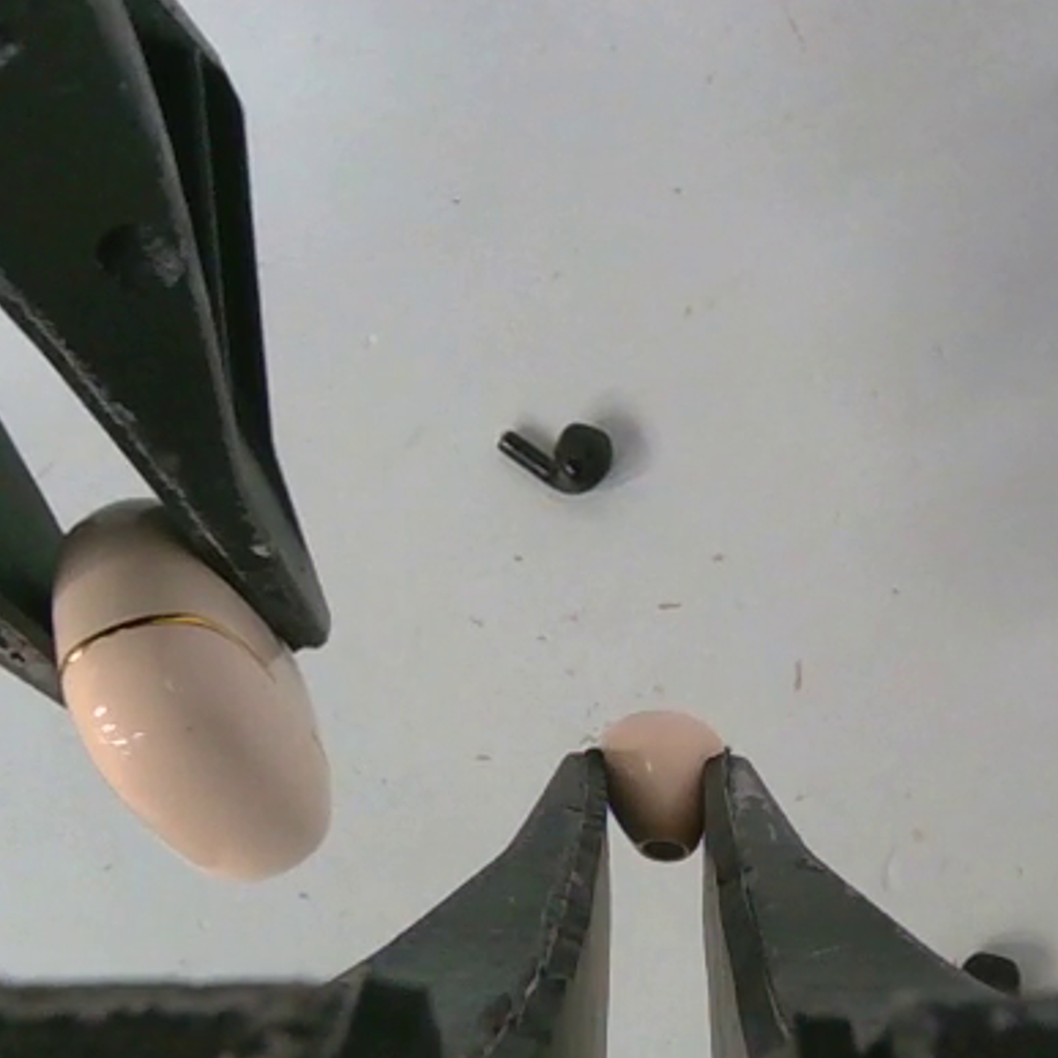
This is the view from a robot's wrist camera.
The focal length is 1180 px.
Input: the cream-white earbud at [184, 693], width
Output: 2.6 cm
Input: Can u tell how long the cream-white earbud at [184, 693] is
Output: 4.9 cm
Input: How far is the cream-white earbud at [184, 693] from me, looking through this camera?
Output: 13.9 cm
